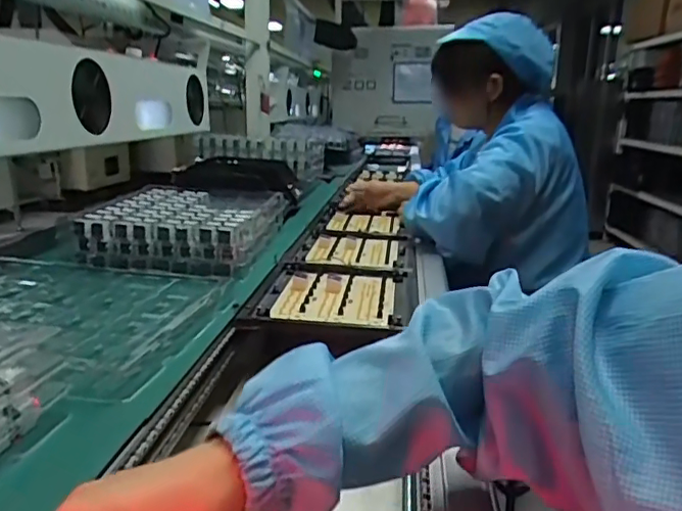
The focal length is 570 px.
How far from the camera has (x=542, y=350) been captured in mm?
303

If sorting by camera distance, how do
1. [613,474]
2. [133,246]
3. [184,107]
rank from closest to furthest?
[613,474], [133,246], [184,107]

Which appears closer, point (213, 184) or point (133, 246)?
point (133, 246)

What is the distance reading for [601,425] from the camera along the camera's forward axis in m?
0.263

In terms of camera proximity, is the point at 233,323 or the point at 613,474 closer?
the point at 613,474

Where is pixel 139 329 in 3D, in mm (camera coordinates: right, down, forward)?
(-227, 83, 644)

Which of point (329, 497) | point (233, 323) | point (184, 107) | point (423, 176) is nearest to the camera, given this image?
point (329, 497)

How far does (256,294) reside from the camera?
80.5 cm

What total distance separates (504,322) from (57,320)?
1.798ft

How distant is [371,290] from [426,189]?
303 millimetres

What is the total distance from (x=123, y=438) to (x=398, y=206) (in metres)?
1.035

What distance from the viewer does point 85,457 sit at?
1.546 ft

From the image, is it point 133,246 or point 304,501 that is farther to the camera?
point 133,246

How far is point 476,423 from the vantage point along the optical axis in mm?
355

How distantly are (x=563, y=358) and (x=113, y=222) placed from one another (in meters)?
0.772

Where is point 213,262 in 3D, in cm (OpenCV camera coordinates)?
(-19.4, 1.0, 87.1)

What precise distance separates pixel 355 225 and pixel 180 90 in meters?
0.495

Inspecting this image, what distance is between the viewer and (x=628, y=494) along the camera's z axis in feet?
0.819

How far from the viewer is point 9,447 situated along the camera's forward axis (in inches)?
17.85

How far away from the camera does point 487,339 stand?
0.336 meters

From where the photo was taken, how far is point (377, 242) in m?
1.209

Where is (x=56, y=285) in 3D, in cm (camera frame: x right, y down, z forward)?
(-38.1, 4.0, 76.6)

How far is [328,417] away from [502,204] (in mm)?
875
